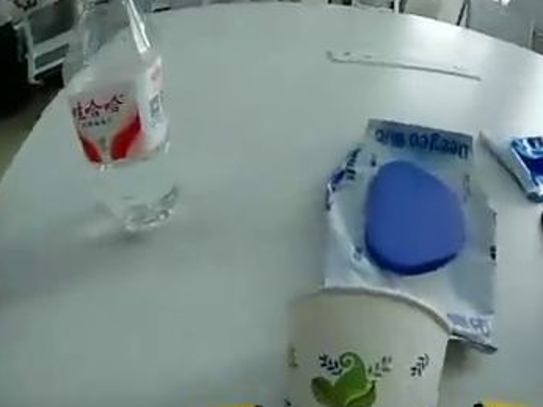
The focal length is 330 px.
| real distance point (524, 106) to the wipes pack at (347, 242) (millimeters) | 499 |
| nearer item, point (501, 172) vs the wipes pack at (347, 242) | wipes pack at (347, 242) |
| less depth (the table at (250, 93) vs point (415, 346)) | point (415, 346) |
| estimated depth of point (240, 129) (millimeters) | 315 |
